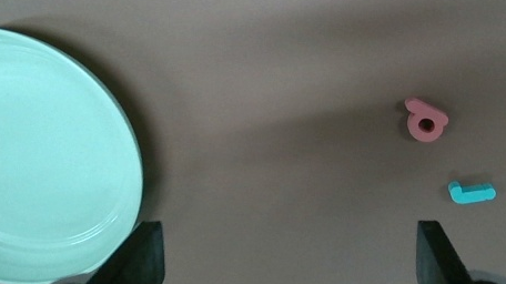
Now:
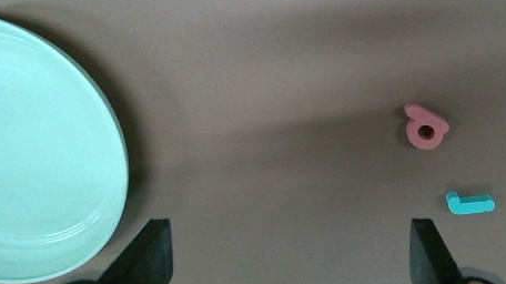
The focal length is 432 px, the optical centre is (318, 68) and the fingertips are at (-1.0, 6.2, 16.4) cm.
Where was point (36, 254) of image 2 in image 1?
[56, 257]
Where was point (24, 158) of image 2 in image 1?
[42, 164]
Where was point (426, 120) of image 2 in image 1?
[426, 113]
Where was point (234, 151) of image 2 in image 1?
[243, 150]
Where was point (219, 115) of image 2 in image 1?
[227, 116]
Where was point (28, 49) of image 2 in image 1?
[42, 60]
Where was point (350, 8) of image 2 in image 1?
[349, 9]
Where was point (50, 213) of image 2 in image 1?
[68, 217]
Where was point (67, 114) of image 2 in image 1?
[81, 121]
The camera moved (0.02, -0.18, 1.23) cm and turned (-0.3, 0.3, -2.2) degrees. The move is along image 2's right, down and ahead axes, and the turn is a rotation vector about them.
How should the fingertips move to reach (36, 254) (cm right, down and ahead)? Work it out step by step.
Match in image 1: (56, 257)
Lens distortion: small, but the shift is too small to rely on once the turn is undone
Depth: about 31.2 cm
Right of the camera: about -20.7 cm
Down from the camera: about 13.7 cm
From the fingertips = (right, down, depth) - fingertips = (-20.7, 13.7, 31.2) - (-1.0, 6.2, 16.4) = (-19.7, 7.5, 14.8) cm
Is that point where the fingertips would close? no
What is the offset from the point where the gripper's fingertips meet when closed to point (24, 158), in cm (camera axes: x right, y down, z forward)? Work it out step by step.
Match in image 1: (42, 164)
Lens distortion: small
Corrected for the turn = (42, 164) rotated by (0.3, -0.3, 2.2) degrees = (36, 151)
Shift in x = 36 - 24 = 12 px
Pixels from centre = 36 - 318 = -282 px
Depth = (focal length * move right - pixels from centre * move ahead) / shift = (432 * 0.02 - (-282) * 1.23) / 12 = (8.64 - (-346.86)) / 12 = 355.5 / 12 = 29.6 cm
Right of the camera: about -20.4 cm
Down from the camera: about 6.3 cm
From the fingertips = (right, down, depth) - fingertips = (-20.4, 6.3, 29.6) - (-1.0, 6.2, 16.4) = (-19.4, 0.1, 13.2) cm
Is that point where the fingertips would close? no
